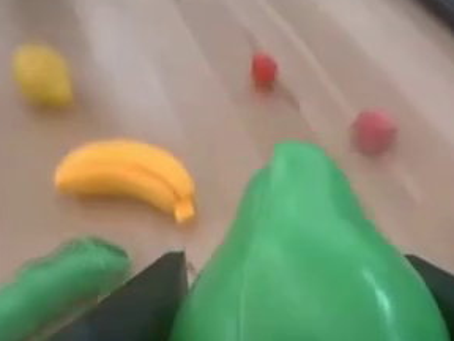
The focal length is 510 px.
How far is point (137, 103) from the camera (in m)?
0.42
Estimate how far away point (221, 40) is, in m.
0.48
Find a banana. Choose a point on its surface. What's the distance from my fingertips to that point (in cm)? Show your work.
Where the fingertips would meet: pixel (296, 284), depth ~ 10.9 cm
Banana: pixel (117, 168), depth ~ 33.1 cm
Ahead = object depth - fingertip depth = 33.1 - 10.9 = 22.2 cm
Right of the fingertips ~ -9.4 cm
Down from the fingertips ~ -3.7 cm
Total distance = sqrt(ahead**2 + right**2 + down**2) = sqrt(22.2**2 + (-9.4)**2 + (-3.7)**2) = 24.4 cm
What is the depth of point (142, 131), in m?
0.40
